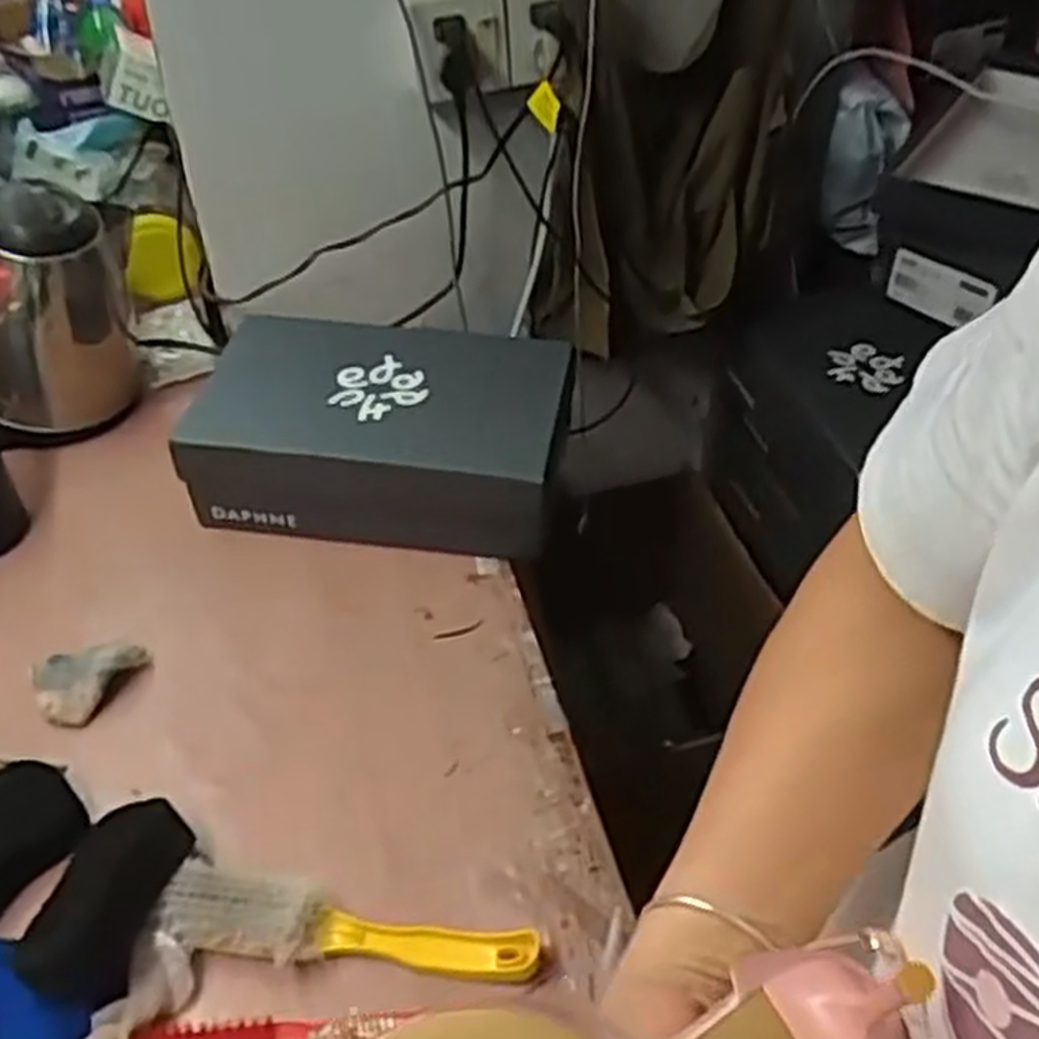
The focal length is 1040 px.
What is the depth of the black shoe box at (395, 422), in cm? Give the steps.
Edges: (179, 420), (557, 459)
True span across the line of sight ≈ 32.4 cm
Span in pixels = sqrt((557 - 179)^2 + (459 - 420)^2) = 380 px
Depth = focal length * true span / span in pixels = 1040 * 32.4 / 380 = 88.7 cm
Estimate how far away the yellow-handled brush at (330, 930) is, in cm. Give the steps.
Edges: (161, 894), (539, 973)
True span across the line of sight ≈ 22.8 cm
Span in pixels = sqrt((539 - 161)^2 + (973 - 894)^2) = 386 px
Depth = focal length * true span / span in pixels = 1040 * 22.8 / 386 = 61.4 cm
